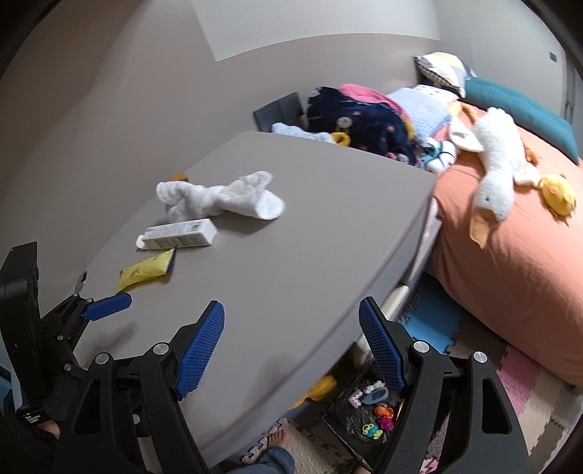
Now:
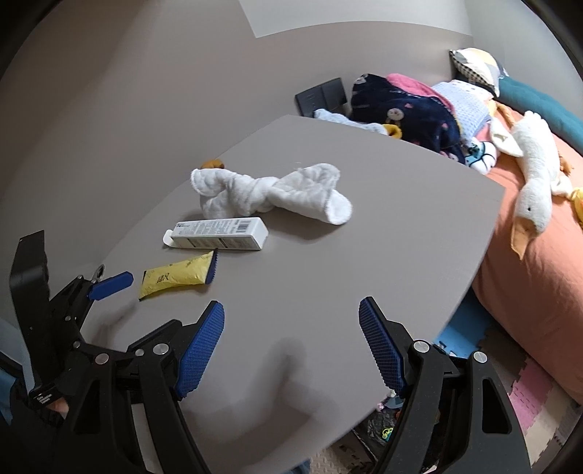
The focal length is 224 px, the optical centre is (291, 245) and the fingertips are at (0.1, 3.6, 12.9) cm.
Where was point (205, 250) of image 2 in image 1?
[169, 248]
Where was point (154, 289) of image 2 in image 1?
[128, 283]
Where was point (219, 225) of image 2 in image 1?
[178, 227]
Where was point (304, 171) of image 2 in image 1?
[245, 179]
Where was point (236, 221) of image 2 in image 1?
[191, 223]
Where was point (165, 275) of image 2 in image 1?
[137, 270]
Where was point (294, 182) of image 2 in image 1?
[237, 188]
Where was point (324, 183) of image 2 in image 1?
[257, 187]
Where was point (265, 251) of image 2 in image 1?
[214, 246]
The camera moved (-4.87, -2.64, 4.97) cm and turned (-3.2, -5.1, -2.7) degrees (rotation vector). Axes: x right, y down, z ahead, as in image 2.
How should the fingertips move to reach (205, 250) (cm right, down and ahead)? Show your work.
Match in image 1: (169, 248)
Lens distortion: significant, but it mostly cancels in the depth
Corrected for the turn = (169, 248) rotated by (3.2, 5.1, 2.7) degrees = (194, 231)
Parallax in y = 231 − 250 = -19 px
Pixels from centre = 231 − 245 = -14 px
Depth = (focal length × move down − pixels from centre × move ahead) / parallax = (224 × (-2.64) − (-14) × 4.97) / (-19) = (-591.36 − (-69.58)) / (-19) = -521.78 / (-19) = 27.5 cm
Right of the camera ≈ -11.0 cm
Down from the camera ≈ 0.6 cm
Offset = (right, down, depth) − fingertips = (-11.0, 0.6, 27.5) − (0.1, 3.6, 12.9) = (-11.1, -3.0, 14.6) cm
Between the fingers? no
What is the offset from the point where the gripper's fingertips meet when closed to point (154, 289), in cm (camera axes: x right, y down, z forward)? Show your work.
Match in image 1: (128, 283)
Lens distortion: significant, but it mostly cancels in the depth
Corrected for the turn = (128, 283) rotated by (3.2, 5.1, 2.7) degrees = (156, 262)
Parallax in y = 262 − 289 = -27 px
Pixels from centre = 262 − 245 = 17 px
Depth = (focal length × move down − pixels from centre × move ahead) / parallax = (224 × (-2.64) − 17 × 4.97) / (-27) = (-591.36 − 84.49) / (-27) = -675.85 / (-27) = 25.0 cm
Right of the camera ≈ -17.9 cm
Down from the camera ≈ 5.8 cm
Offset = (right, down, depth) − fingertips = (-17.9, 5.8, 25.0) − (0.1, 3.6, 12.9) = (-18.0, 2.2, 12.1) cm
Between the fingers? no
